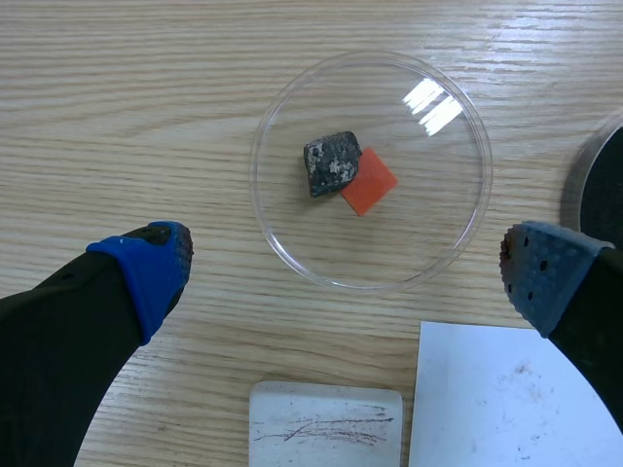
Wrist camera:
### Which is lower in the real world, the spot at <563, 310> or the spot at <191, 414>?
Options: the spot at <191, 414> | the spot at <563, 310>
the spot at <191, 414>

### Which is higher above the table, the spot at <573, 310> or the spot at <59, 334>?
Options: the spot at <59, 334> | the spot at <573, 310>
the spot at <59, 334>

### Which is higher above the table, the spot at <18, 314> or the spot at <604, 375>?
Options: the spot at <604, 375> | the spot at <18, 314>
the spot at <18, 314>

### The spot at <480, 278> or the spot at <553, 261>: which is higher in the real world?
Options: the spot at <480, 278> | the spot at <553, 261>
the spot at <553, 261>

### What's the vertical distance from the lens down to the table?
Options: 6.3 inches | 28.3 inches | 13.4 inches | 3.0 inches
6.3 inches

